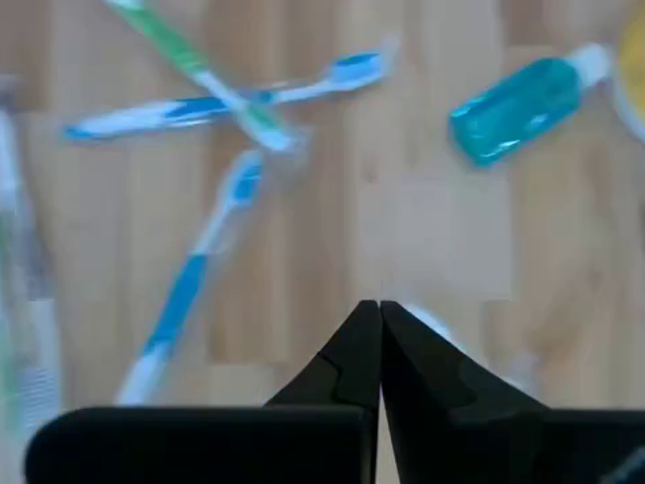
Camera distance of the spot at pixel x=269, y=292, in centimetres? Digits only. 24.2
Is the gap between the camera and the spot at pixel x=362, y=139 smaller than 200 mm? no
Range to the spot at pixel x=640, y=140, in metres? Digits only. 0.248
